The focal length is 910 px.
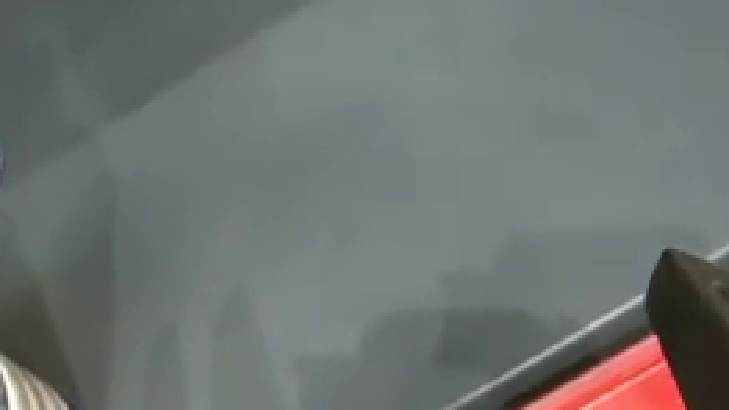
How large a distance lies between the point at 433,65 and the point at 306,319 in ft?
0.286

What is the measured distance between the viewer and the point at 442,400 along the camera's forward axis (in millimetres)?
227

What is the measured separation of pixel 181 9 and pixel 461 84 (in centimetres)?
10.3

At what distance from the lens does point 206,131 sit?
28.6 centimetres

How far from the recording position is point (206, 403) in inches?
9.37

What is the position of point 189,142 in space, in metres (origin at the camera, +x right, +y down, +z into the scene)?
(-0.056, -0.019, 0.285)

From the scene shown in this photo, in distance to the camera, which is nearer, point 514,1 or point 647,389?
point 647,389

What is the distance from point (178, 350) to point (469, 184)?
0.092 meters

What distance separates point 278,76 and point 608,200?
0.350ft

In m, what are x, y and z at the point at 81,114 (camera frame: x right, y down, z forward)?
(-0.095, -0.030, 0.301)

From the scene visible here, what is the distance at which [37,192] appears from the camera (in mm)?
287

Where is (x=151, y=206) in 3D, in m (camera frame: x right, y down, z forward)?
(-0.066, 0.001, 0.276)

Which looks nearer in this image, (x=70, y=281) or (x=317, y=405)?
(x=317, y=405)

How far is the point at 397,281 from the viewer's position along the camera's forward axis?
247 mm

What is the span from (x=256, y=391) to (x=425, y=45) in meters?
0.117

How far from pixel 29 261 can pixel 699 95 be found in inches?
7.70

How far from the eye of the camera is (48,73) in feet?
1.030

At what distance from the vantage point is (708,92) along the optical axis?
0.850 feet

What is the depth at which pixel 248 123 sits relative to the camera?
0.285m

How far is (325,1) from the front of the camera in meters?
0.303
